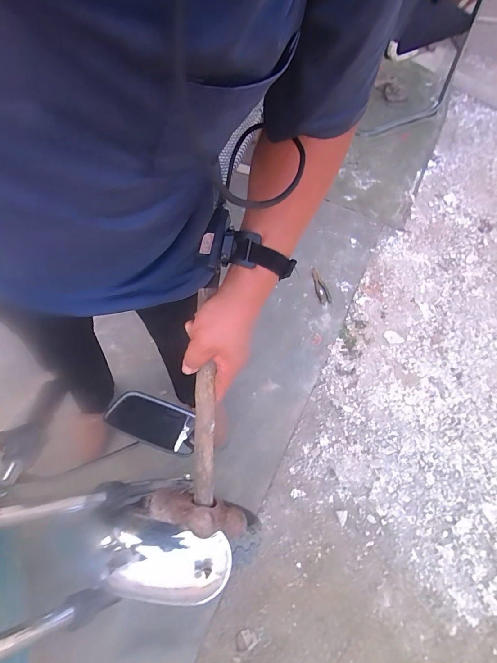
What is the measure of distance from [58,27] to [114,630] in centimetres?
111.4

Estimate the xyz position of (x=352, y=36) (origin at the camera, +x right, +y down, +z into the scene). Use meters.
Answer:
(0.065, -0.183, 0.218)

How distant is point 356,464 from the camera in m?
1.051

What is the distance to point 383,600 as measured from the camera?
885mm

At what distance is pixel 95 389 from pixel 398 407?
92.5 cm

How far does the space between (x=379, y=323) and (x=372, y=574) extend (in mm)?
782

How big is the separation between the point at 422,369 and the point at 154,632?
3.499 ft

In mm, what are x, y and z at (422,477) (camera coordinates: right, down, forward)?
(512, 428, 1029)

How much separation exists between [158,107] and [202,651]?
1.097 metres

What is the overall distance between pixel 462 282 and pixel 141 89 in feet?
4.860

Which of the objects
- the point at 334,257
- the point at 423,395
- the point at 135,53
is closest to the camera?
the point at 135,53

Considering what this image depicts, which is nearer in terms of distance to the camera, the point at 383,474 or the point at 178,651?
the point at 178,651

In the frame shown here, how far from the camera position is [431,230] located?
1539 mm

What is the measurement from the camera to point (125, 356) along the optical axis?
1.154m

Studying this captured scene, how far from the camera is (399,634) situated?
850mm

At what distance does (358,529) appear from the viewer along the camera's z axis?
3.155 feet

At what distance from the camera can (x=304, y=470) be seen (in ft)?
3.413

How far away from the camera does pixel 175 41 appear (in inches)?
6.08

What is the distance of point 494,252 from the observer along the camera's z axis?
1.427 meters

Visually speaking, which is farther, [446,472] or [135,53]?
[446,472]

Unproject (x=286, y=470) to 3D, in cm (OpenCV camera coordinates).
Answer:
(11.1, 41.3, 103.9)

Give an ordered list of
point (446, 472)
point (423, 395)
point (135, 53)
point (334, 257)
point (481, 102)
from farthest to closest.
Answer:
point (481, 102)
point (334, 257)
point (423, 395)
point (446, 472)
point (135, 53)

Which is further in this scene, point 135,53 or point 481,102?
point 481,102
